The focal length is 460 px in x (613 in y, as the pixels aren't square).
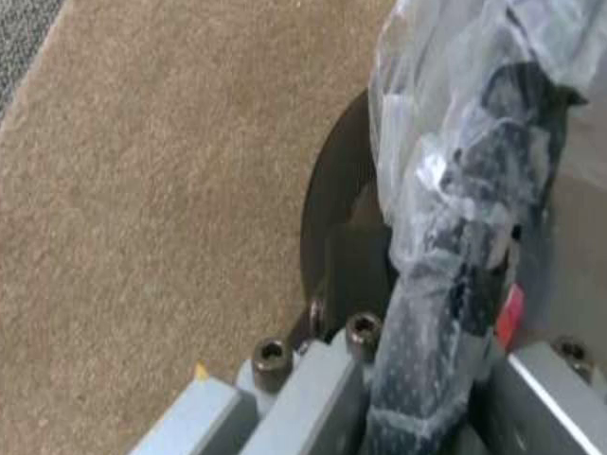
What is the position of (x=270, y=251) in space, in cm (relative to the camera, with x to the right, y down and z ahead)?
(-2.4, 1.3, 35.8)

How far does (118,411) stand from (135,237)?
9.3cm

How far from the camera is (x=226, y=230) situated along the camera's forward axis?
1.176ft

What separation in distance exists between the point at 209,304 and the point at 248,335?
0.110ft

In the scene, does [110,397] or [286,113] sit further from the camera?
[286,113]

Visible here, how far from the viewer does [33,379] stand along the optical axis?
33.9cm

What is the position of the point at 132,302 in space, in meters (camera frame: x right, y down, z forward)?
(-0.123, 0.041, 0.349)

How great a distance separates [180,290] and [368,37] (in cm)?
21.8

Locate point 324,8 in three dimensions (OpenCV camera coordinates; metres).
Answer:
(0.018, -0.140, 0.391)

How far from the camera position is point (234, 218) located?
1.181ft

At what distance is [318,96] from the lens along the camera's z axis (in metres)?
0.377

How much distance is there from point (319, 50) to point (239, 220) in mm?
126

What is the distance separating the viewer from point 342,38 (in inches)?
15.27

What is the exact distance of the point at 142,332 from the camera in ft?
1.134

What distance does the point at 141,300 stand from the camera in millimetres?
349

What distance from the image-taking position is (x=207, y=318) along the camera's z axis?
34.9 cm

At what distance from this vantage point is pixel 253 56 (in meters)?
0.380

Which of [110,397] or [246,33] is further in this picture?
[246,33]

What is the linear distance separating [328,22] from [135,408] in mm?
270

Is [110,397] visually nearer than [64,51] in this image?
Yes

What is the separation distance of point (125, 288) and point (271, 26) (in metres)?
0.192
